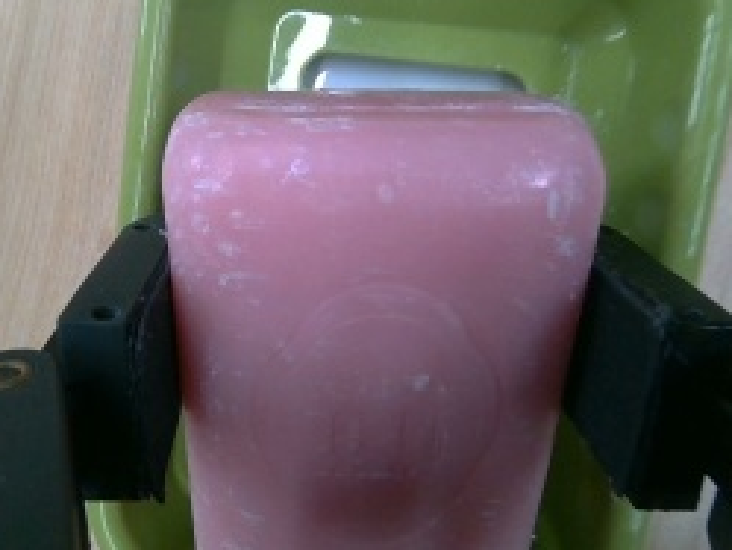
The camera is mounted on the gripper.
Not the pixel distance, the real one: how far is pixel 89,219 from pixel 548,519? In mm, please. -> Approximately 110 millimeters.
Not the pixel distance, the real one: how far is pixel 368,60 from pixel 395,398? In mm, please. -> Approximately 67 millimeters.
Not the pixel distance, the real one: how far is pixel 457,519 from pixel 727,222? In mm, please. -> Approximately 85 millimeters.
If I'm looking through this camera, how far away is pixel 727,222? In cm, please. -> Pixel 727,222 sits about 13.2 centimeters away.
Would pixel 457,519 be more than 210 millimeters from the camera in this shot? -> no
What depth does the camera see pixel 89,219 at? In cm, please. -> It's roughly 13.9 centimeters from the lens.
